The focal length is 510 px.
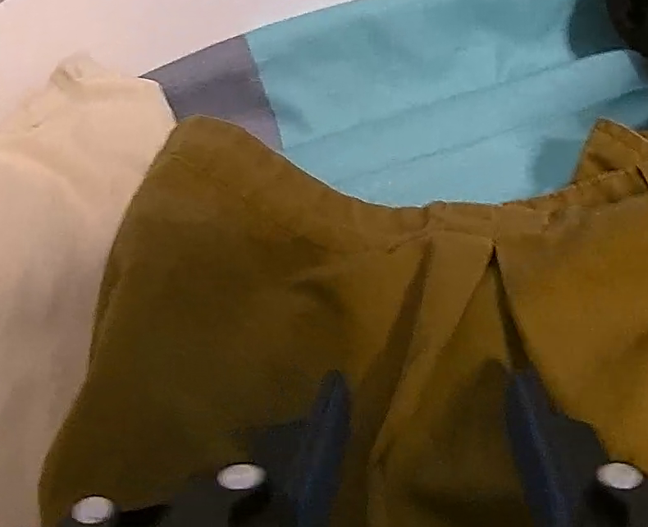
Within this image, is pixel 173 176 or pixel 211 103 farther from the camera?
pixel 211 103

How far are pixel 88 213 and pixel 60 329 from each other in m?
0.046

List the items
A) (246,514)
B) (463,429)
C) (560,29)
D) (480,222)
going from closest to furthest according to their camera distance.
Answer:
(246,514)
(463,429)
(480,222)
(560,29)

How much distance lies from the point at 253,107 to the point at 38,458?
0.234m

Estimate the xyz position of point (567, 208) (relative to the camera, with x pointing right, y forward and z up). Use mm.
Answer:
(80, 152, 18)

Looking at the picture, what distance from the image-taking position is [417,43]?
0.286 meters

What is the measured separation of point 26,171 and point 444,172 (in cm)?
18.3

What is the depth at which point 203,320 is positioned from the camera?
0.144 m

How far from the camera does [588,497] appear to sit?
68 millimetres

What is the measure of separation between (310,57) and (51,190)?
17.9cm

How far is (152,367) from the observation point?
133 millimetres

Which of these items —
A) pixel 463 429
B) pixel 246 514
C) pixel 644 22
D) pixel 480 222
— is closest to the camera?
pixel 246 514

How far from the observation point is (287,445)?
92mm

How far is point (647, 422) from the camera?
0.100 m

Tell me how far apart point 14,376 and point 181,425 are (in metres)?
0.060

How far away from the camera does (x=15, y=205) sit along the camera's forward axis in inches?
6.50

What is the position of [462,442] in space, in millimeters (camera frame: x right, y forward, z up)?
(32, 114, -44)

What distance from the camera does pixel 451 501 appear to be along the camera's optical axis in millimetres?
107

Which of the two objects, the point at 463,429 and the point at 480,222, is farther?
the point at 480,222

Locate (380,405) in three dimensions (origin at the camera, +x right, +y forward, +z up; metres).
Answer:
(0.013, 0.125, -0.036)

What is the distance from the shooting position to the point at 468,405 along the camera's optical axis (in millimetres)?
119

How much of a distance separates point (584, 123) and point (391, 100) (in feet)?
0.386
